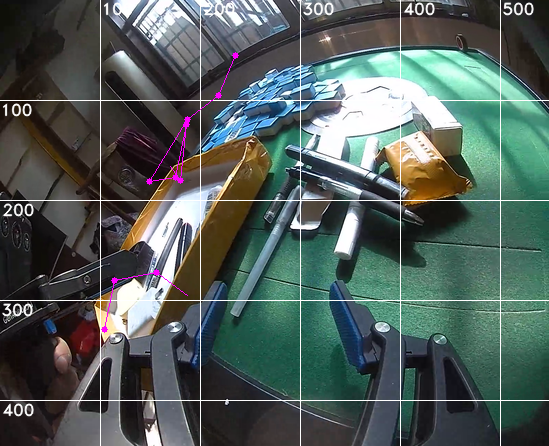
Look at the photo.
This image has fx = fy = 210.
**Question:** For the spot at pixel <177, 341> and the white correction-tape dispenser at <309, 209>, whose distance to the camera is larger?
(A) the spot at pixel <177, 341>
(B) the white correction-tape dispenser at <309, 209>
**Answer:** (B)

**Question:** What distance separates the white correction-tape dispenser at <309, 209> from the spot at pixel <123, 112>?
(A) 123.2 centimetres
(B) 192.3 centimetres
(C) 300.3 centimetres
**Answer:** (B)

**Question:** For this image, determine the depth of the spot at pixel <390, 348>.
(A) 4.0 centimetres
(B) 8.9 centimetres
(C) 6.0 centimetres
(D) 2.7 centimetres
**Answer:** (C)

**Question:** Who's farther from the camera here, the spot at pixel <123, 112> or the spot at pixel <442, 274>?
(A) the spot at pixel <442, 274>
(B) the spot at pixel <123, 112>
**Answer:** (B)

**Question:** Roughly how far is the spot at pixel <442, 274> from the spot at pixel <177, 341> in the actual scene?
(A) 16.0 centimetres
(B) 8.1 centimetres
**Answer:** (A)

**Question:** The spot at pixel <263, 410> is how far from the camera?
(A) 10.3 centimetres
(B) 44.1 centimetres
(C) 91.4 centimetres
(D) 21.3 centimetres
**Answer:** (A)

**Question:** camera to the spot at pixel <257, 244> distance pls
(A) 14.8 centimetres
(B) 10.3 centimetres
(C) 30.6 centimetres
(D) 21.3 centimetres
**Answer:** (D)

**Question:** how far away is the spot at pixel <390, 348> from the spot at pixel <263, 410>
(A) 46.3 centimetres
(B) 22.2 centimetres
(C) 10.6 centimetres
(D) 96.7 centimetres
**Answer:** (C)

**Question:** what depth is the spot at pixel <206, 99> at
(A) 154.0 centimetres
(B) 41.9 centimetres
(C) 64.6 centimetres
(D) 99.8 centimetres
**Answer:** (A)

